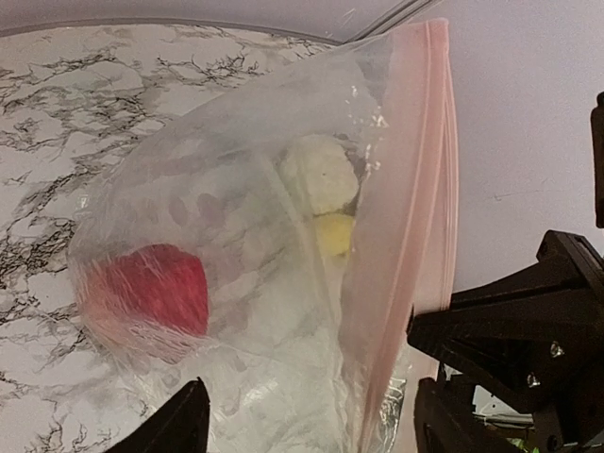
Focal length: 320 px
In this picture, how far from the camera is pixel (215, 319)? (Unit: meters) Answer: 0.356 m
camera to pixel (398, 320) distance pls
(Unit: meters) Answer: 0.123 m
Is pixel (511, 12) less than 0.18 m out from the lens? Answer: no
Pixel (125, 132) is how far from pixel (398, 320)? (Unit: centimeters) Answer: 36.3 cm
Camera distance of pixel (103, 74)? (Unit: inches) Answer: 12.4 in
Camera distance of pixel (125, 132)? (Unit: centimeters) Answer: 32.7 cm
